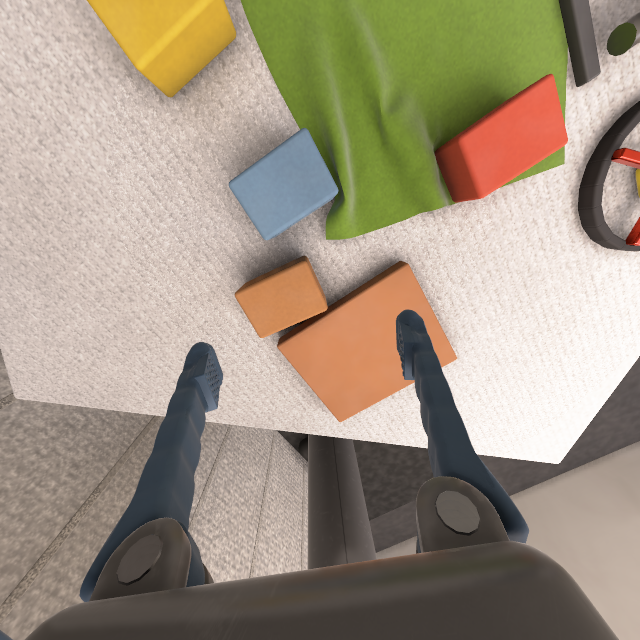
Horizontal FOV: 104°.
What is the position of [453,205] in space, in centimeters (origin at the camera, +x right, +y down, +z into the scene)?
(17.9, -15.4, 33.1)

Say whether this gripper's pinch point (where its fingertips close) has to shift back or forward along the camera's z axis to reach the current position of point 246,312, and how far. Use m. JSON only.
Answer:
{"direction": "forward", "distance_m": 0.135}

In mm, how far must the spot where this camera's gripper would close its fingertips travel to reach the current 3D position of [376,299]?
195

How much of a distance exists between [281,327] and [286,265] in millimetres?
81

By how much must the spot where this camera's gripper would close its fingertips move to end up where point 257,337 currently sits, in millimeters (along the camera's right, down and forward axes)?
(-90, 10, 214)

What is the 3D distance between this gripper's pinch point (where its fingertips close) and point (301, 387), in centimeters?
27.1

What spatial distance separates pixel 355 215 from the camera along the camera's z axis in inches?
12.81

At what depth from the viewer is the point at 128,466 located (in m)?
0.670

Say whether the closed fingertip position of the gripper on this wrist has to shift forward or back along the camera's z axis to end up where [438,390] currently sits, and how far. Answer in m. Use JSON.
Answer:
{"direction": "back", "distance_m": 0.076}

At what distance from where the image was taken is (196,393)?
5.12 inches

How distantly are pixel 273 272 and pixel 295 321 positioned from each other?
0.068 metres

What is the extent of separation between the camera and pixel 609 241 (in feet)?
1.103

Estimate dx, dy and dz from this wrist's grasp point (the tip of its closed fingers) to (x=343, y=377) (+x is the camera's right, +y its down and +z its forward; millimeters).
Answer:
(46, 72, 212)

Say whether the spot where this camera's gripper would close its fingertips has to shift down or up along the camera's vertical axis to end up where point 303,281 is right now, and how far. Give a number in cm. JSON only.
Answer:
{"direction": "up", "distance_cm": 6.5}

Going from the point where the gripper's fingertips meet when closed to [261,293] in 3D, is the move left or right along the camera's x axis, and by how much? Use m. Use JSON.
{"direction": "left", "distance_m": 0.063}

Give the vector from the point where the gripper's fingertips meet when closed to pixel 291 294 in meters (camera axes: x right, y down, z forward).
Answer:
(-0.026, -0.050, 0.129)

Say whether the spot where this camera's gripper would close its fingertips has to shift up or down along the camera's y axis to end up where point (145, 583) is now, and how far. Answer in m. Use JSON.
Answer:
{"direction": "down", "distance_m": 0.040}

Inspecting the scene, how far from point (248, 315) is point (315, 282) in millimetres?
95

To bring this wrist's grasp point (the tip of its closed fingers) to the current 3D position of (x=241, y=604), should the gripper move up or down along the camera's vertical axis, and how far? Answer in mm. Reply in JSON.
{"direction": "down", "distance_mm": 31}

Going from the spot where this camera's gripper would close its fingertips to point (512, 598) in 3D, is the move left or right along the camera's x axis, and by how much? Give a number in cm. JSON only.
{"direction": "right", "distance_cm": 3.9}
